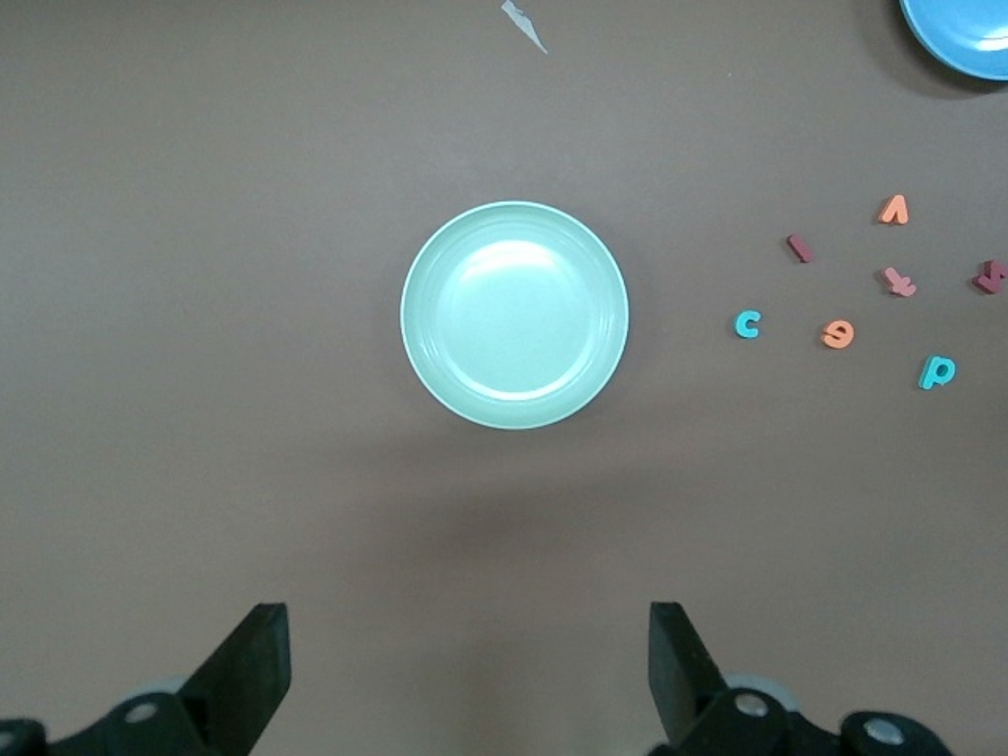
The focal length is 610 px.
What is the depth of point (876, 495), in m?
0.581
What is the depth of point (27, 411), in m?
0.572
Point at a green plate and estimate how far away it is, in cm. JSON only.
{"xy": [515, 314], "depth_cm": 54.9}
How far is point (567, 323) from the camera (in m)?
0.550
